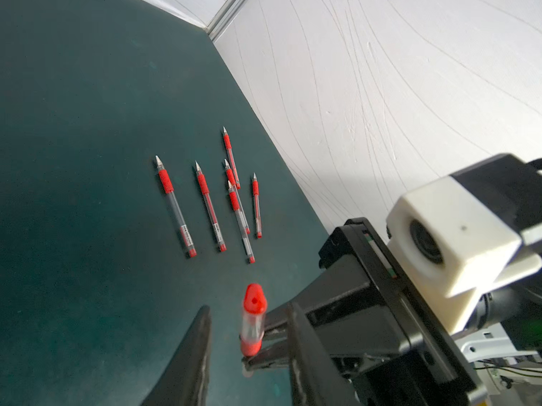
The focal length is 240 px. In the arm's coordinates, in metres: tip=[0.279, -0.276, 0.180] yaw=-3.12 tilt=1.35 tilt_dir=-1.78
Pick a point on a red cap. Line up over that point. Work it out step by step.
Red cap: pixel (253, 294)
Where the gripper would land: (87, 378)
Offset right in the image ≈ 0.000 m
Offset up in the image ≈ 0.009 m
Image right, in the arm's axes = (cos(yaw), sin(yaw)) = (cos(-3.12), sin(-3.12)) = (-1.000, -0.022)
Image up, in the arm's axes = (-sin(yaw), cos(yaw)) = (0.022, -1.000)
Move = offset right * image right + offset up * image up = 0.000 * (-1.000, -0.022) + 0.009 * (0.022, -1.000) = (0.000, -0.009) m
Target = tip + move = (0.279, -0.276) + (0.000, -0.009) = (0.279, -0.285) m
Distance to move = sqrt(0.000^2 + (-0.009)^2) = 0.009 m
Lined up already (within 0.02 m)? 0.009 < 0.02, so yes
